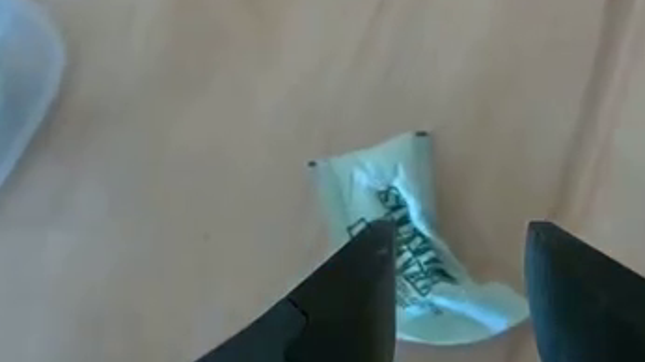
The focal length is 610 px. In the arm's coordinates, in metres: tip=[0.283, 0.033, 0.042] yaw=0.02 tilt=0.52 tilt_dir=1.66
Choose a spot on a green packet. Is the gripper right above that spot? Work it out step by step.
Green packet: at (453, 310)
Going straight down, the gripper lands at: (457, 246)
Offset right in the image ≈ -0.001 m
Offset up in the image ≈ -0.015 m
Image right, in the arm's axes = (cos(yaw), sin(yaw)) = (cos(0.02), sin(0.02)) = (1.000, 0.020)
Image up, in the arm's axes = (-sin(yaw), cos(yaw)) = (-0.020, 1.000)
Move = offset right × image right + offset up × image up = -0.001 × (1.000, 0.020) + (-0.015) × (-0.020, 1.000) = (-0.001, -0.015) m
New position = tip + move = (0.283, 0.033) + (-0.001, -0.015) = (0.282, 0.018) m
Length of the move = √((-0.001)² + (-0.015)²) = 0.015 m
Lined up (within 0.02 m)? 0.015 < 0.02, so yes
